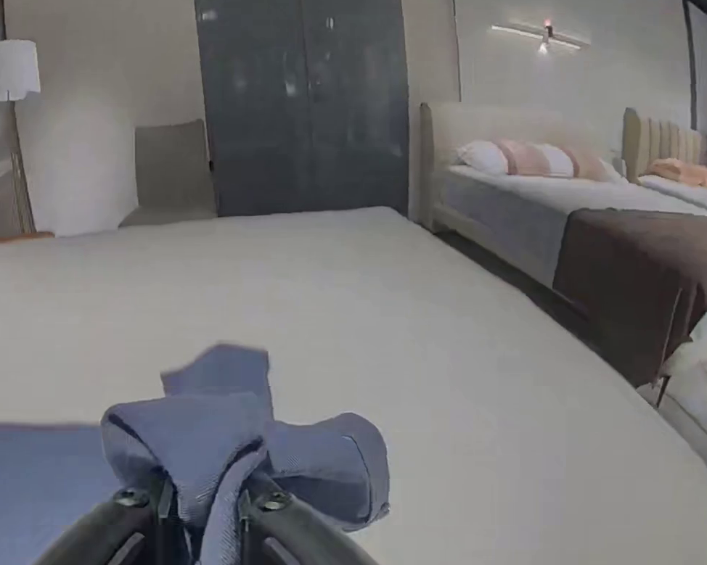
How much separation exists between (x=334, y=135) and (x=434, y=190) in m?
0.808

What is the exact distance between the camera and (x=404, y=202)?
314.6 centimetres

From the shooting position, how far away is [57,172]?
2.248 metres

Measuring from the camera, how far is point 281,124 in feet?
8.765

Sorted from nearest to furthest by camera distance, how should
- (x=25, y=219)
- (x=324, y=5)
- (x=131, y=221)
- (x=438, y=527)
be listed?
(x=438, y=527) → (x=131, y=221) → (x=25, y=219) → (x=324, y=5)

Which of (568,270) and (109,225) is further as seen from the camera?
(109,225)

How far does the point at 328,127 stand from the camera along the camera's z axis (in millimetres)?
2775

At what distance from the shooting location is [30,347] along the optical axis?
49.8 centimetres

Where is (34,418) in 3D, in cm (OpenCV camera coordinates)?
(-36.3, 16.5, 36.2)

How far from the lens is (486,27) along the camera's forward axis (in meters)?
2.800

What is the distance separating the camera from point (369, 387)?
1.643 feet

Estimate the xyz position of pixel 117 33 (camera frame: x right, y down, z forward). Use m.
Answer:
(-1.414, -1.701, 2.085)

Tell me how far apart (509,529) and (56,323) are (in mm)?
721

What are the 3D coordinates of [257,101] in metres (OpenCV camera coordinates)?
(-0.584, -1.222, 2.567)

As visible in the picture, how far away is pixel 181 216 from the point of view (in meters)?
1.669

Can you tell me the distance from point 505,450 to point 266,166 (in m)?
2.634

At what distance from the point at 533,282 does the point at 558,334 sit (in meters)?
1.454

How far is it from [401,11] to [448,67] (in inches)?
20.92

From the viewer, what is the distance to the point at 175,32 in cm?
222.0

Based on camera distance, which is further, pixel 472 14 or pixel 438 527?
pixel 472 14

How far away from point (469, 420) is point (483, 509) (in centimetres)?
12.5

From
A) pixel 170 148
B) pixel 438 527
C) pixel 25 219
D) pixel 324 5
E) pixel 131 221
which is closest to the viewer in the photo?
pixel 438 527

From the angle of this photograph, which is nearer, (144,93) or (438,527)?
(438,527)
